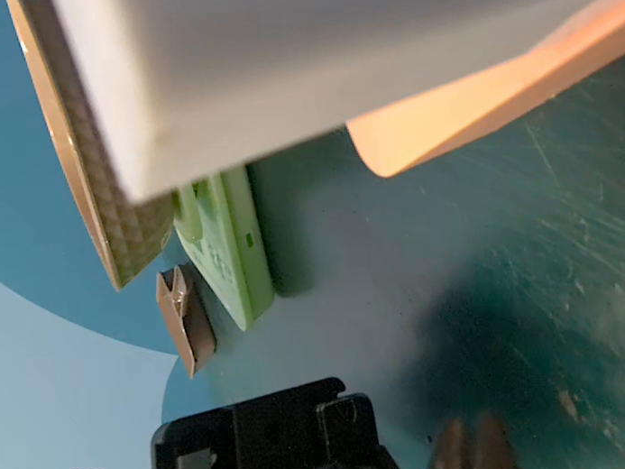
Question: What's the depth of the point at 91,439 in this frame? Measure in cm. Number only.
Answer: 82.6

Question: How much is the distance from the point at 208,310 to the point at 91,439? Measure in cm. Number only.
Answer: 31.9

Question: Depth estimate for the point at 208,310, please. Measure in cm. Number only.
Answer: 59.1

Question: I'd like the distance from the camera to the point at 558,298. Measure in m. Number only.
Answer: 0.137

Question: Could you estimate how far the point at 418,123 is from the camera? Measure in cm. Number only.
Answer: 10.6

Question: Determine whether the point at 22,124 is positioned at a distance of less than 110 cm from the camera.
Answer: yes

